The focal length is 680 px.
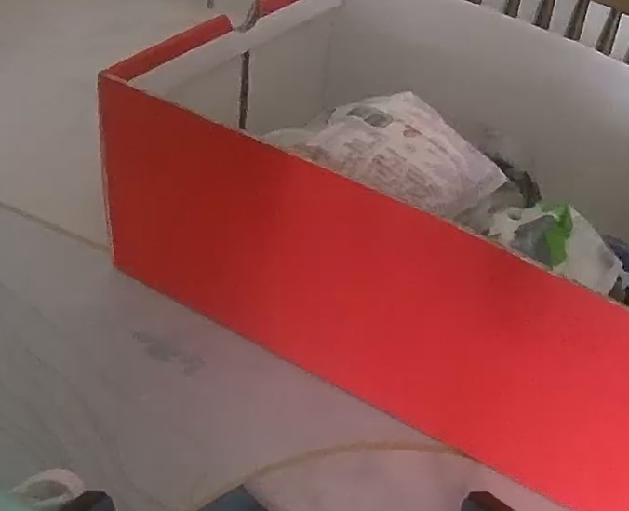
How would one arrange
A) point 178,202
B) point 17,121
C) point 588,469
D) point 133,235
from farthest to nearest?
point 17,121
point 133,235
point 178,202
point 588,469

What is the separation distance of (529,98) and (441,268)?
0.21 m

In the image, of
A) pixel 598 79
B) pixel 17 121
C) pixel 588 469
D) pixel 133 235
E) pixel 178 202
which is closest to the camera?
pixel 588 469

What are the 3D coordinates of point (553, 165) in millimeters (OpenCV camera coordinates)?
(144, -57, 403)

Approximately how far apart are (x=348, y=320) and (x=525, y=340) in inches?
2.83

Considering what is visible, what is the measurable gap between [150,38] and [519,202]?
36.0 centimetres

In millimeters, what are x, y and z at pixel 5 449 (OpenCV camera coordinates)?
(-124, 75, 251)

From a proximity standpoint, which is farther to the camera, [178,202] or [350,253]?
[178,202]

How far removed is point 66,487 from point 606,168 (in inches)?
13.14

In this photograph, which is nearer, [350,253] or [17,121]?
[350,253]

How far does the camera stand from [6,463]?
24.7 centimetres

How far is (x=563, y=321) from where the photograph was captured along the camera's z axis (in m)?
0.21

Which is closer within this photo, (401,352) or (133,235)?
(401,352)

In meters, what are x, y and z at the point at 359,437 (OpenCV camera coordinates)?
(0.019, 0.075, 0.279)

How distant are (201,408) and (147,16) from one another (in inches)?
16.60

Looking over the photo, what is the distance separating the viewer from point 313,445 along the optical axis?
10.75 inches

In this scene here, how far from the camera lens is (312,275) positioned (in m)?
0.26

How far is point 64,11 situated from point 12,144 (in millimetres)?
235

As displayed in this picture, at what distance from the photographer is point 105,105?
27.2 centimetres

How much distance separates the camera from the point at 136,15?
58.3 cm

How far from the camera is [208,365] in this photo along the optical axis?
29.8 centimetres

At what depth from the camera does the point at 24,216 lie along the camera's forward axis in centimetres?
36.0

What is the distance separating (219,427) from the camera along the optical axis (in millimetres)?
274
